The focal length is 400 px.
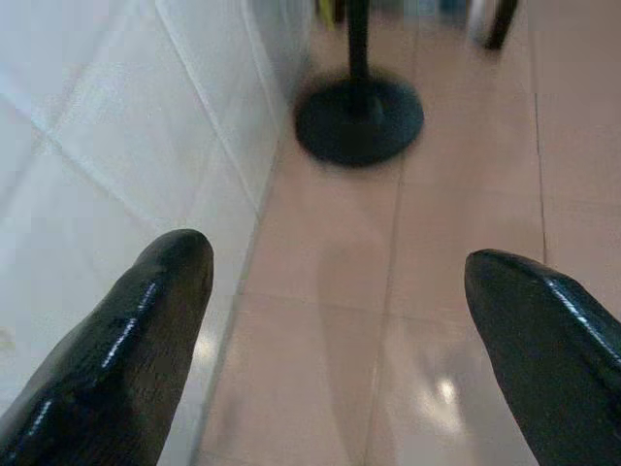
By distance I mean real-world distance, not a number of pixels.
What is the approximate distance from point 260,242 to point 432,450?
469 mm

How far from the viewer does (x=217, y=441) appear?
65.3 centimetres

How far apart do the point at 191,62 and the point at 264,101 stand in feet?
0.875

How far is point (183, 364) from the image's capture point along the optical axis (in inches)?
3.29

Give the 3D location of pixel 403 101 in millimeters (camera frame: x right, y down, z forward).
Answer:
(192, -282, 852)

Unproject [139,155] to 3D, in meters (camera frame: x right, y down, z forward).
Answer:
(-0.169, -0.074, 0.381)

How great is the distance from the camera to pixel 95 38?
1.016ft

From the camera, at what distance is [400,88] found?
2.857 ft

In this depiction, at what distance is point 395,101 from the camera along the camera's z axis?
2.801 feet

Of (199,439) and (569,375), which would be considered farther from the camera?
(199,439)

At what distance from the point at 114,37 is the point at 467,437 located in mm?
705

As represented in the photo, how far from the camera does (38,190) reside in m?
0.281

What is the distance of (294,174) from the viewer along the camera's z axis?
2.758ft

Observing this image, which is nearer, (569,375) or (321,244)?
(569,375)

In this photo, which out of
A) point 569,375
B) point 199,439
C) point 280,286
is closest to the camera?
point 569,375

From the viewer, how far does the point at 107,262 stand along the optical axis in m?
0.357

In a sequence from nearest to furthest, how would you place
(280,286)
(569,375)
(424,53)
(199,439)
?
(569,375) < (199,439) < (280,286) < (424,53)

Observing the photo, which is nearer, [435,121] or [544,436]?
[544,436]

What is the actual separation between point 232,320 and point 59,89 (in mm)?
501

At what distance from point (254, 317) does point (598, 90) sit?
85.8 centimetres

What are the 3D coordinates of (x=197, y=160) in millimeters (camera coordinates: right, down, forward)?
(-146, -90, 497)

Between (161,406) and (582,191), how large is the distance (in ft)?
2.941

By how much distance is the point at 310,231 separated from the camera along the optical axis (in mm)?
790
